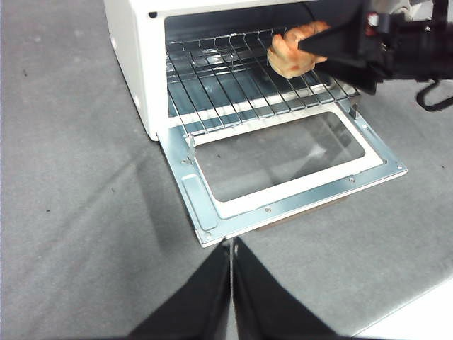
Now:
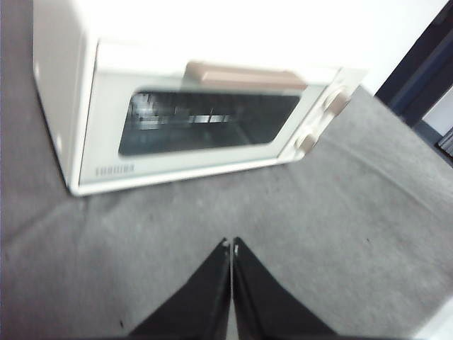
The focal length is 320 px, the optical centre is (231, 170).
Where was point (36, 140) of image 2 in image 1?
[122, 101]
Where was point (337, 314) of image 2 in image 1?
[400, 234]
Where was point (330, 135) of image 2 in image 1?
hidden
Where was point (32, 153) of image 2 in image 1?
[121, 112]
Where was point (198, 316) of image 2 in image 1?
on the gripper
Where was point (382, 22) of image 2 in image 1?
out of view
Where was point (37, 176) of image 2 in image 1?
[126, 130]
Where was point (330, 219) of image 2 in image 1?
[400, 146]
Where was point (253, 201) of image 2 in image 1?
[315, 135]
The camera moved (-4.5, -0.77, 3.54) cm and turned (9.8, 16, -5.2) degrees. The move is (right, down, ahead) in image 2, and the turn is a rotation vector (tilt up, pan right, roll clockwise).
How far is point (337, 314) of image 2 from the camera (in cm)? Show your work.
In image 1: (400, 234)
Lens distortion: small
Without the rotation = (400, 234) rotated by (-9.8, -16, 5.2) degrees = (295, 295)
Disparity in x = 295 - 337 = -42 px
Pixels from centre = 295 - 231 = 64 px
Depth = (focal length * move right - pixels from centre * move ahead) / disparity = (320 * (-4.5) - 64 * 3.54) / (-42) = (-1440 - 226.56) / (-42) = -1666.56 / (-42) = 39.7 cm
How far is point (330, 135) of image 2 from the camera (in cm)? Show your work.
In image 1: hidden, so can't triangulate
Estimated depth ≈ 71.8 cm
